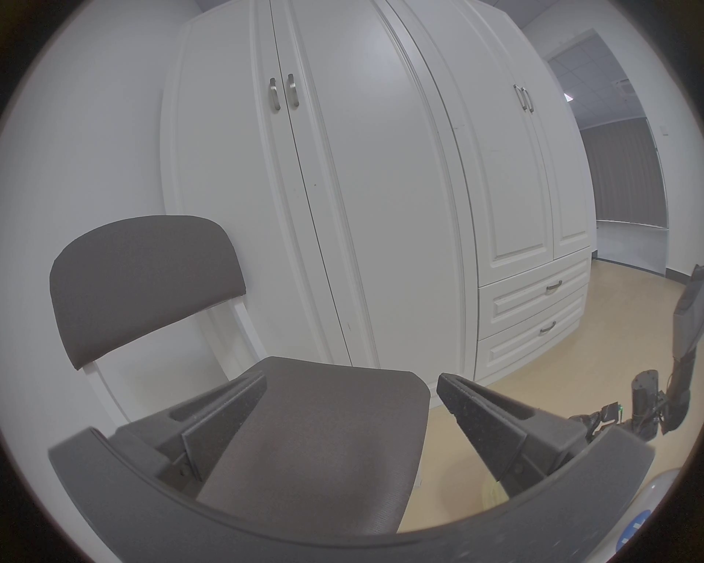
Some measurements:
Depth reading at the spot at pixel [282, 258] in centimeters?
42.2
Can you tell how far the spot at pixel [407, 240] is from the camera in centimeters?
43.4
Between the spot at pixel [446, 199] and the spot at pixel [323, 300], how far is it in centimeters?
39.1
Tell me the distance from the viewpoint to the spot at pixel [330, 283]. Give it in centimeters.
44.5
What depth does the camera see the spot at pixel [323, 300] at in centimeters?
45.3
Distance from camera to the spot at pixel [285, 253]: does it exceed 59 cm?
No
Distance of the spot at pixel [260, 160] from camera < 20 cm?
No
